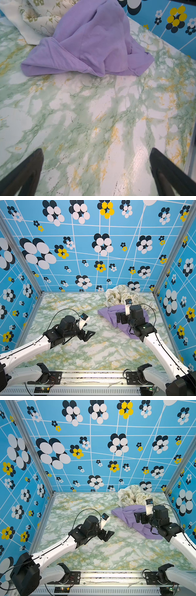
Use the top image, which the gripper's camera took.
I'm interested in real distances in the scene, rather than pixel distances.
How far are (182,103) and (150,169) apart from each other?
23.7 centimetres

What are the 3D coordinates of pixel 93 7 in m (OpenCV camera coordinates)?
(-0.012, -0.200, 0.247)

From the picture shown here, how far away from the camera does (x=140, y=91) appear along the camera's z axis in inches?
14.07

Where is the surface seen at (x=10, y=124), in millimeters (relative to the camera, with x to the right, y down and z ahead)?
(-191, 53, 241)

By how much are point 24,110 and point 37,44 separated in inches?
7.84

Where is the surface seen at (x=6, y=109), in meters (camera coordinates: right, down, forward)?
(-0.210, 0.024, 0.251)

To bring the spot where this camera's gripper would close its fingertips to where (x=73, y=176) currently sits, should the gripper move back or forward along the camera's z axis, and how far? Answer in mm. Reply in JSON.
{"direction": "forward", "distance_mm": 131}

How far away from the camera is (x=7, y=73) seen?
286 mm

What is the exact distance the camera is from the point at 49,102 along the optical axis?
279mm

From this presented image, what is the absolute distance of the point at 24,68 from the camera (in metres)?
0.27

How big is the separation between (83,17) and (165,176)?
29.2cm

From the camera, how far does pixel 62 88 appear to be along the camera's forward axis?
0.994 ft

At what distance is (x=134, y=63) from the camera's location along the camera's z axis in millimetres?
367

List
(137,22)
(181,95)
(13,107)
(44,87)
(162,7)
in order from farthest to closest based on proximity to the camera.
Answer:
(137,22), (162,7), (181,95), (44,87), (13,107)

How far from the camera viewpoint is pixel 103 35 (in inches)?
9.99

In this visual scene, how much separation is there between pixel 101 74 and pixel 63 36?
0.13 m

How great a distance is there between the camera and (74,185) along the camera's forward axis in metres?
0.22

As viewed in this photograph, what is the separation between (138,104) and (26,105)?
0.30 m

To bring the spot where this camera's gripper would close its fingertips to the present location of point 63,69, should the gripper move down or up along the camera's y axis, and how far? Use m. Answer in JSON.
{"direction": "up", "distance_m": 0.113}

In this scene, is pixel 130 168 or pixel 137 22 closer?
pixel 130 168

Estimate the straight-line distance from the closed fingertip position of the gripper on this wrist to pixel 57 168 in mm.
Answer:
175

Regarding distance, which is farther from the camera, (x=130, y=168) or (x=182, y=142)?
(x=182, y=142)

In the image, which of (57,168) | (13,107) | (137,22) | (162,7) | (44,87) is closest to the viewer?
(57,168)

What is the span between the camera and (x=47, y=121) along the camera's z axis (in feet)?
0.85

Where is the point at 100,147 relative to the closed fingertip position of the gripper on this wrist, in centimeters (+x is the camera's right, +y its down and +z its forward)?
(0.9, 6.0, 16.5)

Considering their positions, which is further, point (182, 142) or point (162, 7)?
point (162, 7)

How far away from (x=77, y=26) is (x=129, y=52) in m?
0.21
